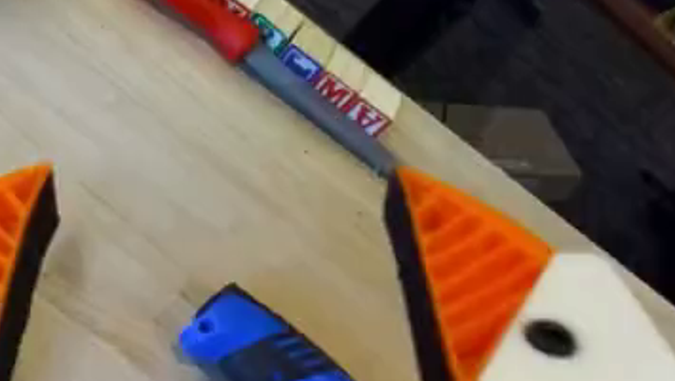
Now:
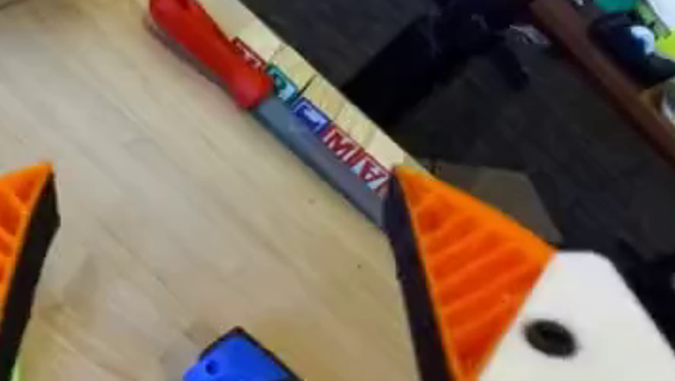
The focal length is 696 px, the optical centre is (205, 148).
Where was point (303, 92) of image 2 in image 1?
[291, 39]
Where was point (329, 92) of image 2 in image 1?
[320, 38]
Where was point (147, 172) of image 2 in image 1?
[132, 133]
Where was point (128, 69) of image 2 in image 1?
[107, 28]
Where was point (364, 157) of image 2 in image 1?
[358, 102]
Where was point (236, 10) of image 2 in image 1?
out of view
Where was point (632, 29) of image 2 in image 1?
out of view
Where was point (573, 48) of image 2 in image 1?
out of view
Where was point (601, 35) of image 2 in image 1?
out of view
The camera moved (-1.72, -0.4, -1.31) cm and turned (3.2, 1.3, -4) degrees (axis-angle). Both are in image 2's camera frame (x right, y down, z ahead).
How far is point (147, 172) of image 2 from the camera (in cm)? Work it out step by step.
Same point in image 1: (132, 133)
Lens distortion: small
Without the rotation = (132, 133) rotated by (-3.2, -1.3, 4) degrees = (116, 166)
Parallax in x = 116 − 147 = -31 px
Pixels from centre = 116 − 205 = -89 px
Depth = (focal length × move right − pixels from centre × move ahead) ÷ parallax = (696 × (-1.72) − (-89) × (-1.31)) ÷ (-31) = (-1197.12 − 116.59) ÷ (-31) = -1313.71 ÷ (-31) = 42.4 cm
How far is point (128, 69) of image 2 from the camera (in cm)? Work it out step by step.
Same point in image 1: (107, 28)
Lens distortion: small
Without the rotation = (107, 28) rotated by (-3.2, -1.3, 4) degrees = (99, 60)
Parallax in x = 99 − 128 = -29 px
Pixels from centre = 99 − 205 = -106 px
Depth = (focal length × move right − pixels from centre × move ahead) ÷ parallax = (696 × (-1.72) − (-106) × (-1.31)) ÷ (-29) = (-1197.12 − 138.86) ÷ (-29) = -1335.98 ÷ (-29) = 46.1 cm
